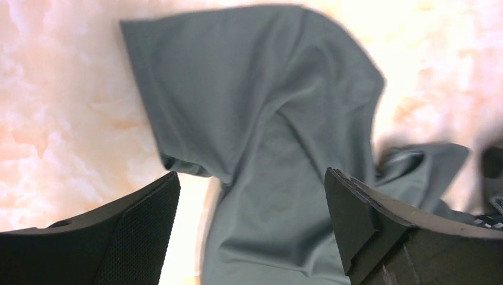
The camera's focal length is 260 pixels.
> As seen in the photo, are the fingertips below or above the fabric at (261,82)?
Below
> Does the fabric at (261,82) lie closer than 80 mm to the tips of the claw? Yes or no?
No
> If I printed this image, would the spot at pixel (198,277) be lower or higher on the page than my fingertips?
Lower
